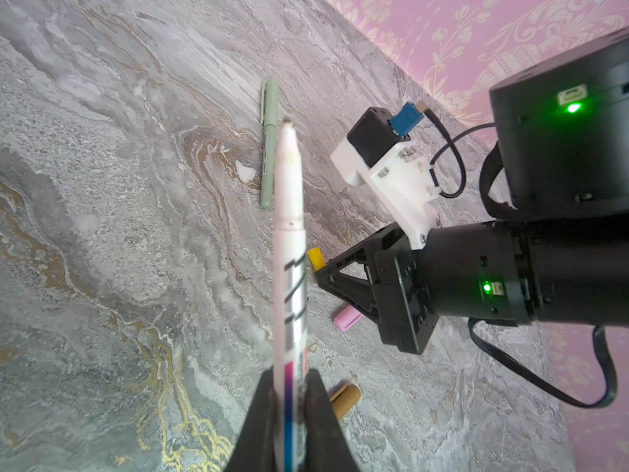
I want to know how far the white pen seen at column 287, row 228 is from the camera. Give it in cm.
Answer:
7.5 centimetres
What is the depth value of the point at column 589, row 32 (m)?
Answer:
0.475 metres
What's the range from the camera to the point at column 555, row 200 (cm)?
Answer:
12.8 centimetres
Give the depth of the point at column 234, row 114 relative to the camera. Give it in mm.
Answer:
249 millimetres
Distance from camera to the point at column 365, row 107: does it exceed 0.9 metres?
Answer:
no
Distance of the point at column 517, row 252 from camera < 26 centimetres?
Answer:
yes
